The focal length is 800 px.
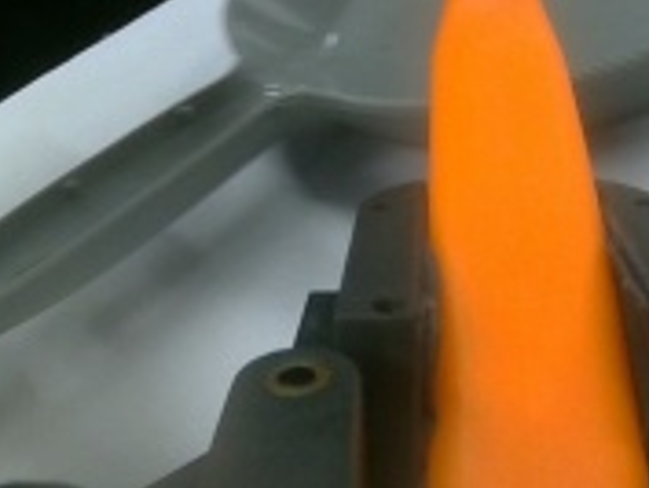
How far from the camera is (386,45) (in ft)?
0.868

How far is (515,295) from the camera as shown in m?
0.083

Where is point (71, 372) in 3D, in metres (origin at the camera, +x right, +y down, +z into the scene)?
(-0.064, 0.033, 0.218)

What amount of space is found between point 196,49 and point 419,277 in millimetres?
257

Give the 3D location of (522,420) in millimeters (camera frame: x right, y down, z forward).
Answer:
(19, 17, 75)

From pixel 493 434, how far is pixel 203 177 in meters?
0.138

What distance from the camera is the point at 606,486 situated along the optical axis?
71mm

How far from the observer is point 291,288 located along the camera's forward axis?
0.207 metres

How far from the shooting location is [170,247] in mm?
237

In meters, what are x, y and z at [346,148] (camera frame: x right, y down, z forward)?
(0.007, -0.028, 0.237)

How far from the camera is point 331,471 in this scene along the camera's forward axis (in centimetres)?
5.9

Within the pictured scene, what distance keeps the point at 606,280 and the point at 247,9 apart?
0.192 metres

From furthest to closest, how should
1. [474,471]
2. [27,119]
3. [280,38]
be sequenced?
[27,119] > [280,38] > [474,471]

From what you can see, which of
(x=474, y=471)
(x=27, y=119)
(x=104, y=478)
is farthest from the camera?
(x=27, y=119)

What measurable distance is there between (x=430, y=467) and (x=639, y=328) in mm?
25

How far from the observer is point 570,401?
7.6cm

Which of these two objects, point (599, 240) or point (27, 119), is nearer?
point (599, 240)

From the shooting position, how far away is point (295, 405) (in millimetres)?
68

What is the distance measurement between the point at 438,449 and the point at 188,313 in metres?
0.145

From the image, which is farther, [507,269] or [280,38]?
[280,38]

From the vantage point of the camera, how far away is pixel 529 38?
10.1 centimetres

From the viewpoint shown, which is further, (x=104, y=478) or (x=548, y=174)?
(x=104, y=478)
